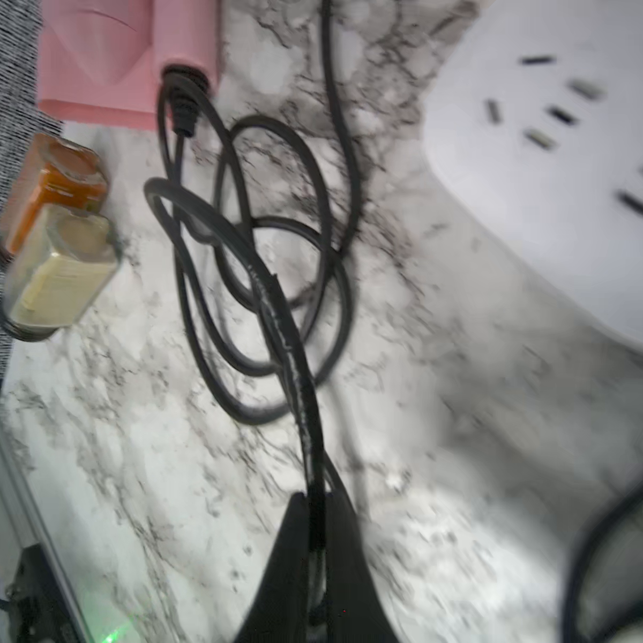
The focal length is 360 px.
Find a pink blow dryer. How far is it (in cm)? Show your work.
Pixel: (110, 43)
Edges: (37, 65), (217, 65)
Apparent size = 217 - 37 = 180 px
True size ~ 10.3 cm
Depth = focal length * true size / apparent size = 360 * 10.3 / 180 = 20.6 cm
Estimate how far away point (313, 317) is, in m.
0.151
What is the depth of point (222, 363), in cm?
19.4
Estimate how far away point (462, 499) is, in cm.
12.2
